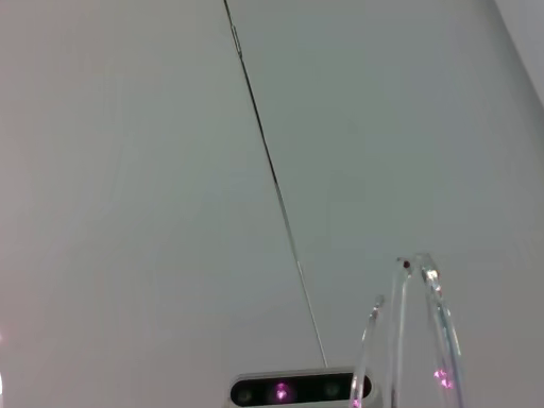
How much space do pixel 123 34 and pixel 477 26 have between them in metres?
0.478

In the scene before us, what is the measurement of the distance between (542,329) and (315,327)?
0.258 m

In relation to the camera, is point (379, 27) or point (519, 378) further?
point (379, 27)

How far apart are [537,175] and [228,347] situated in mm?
425

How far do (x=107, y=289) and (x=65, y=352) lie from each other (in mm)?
87

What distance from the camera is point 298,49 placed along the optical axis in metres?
0.849

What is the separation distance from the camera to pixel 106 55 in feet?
2.919

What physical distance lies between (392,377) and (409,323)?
0.064 meters

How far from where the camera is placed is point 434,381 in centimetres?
72.4

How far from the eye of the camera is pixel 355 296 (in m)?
0.760

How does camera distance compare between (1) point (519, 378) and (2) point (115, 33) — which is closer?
(1) point (519, 378)

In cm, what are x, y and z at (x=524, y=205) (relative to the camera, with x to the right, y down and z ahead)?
(30.3, 0.2, 76.4)

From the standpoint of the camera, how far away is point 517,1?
788 mm

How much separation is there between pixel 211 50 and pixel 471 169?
375 mm

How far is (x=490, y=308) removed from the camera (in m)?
0.738

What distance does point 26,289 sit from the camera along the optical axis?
0.829m

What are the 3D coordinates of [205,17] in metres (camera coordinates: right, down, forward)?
(-0.090, -0.255, 0.881)

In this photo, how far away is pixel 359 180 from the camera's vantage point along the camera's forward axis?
792 millimetres

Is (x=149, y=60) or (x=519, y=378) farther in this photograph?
(x=149, y=60)

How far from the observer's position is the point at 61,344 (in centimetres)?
80.3

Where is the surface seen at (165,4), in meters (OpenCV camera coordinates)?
(-0.147, -0.276, 0.896)
